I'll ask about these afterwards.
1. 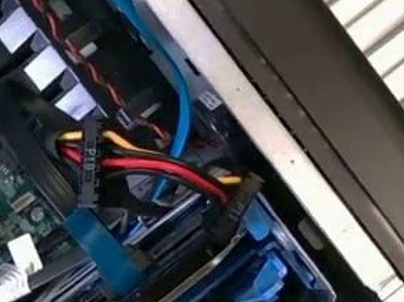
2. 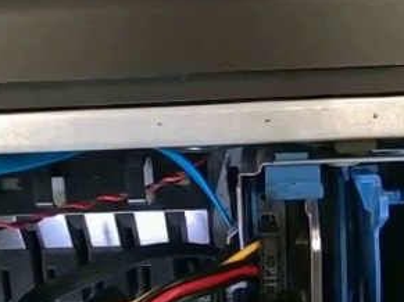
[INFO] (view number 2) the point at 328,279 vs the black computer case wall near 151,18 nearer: the black computer case wall near 151,18
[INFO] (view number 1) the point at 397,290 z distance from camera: 17.5 centimetres
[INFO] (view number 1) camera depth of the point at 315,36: 17.3 centimetres
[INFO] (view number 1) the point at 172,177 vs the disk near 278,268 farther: the disk near 278,268
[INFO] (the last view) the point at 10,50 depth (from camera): 14.6 centimetres
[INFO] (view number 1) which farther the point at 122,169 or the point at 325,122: the point at 325,122
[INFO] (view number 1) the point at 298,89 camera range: 17.2 centimetres
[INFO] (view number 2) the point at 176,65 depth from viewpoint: 14.3 centimetres
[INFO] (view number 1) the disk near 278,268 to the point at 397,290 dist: 4.5 centimetres
